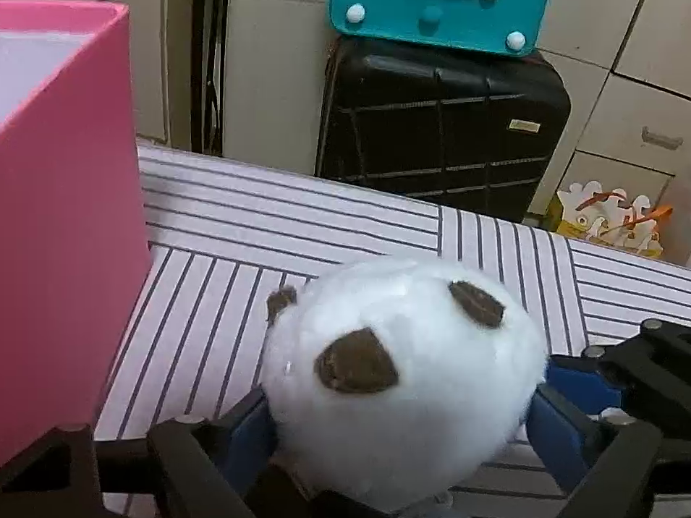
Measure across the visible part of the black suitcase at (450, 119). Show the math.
True size ≈ 34.9 cm
Opposite edges: (324, 91), (556, 144)
Size in the image = √((556 − 324)² + (144 − 91)²) = 238 px
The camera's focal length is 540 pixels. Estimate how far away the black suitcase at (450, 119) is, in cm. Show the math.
Distance from the camera = focal length × true size ÷ size in the image = 540 × 34.9 ÷ 238 = 79.2 cm
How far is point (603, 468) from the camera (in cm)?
8.1
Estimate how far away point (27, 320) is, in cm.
10.5
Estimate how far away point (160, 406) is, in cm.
16.6
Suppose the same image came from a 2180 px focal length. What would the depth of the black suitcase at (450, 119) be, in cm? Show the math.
Distance from the camera = focal length × true size ÷ size in the image = 2180 × 34.9 ÷ 238 = 319.7 cm
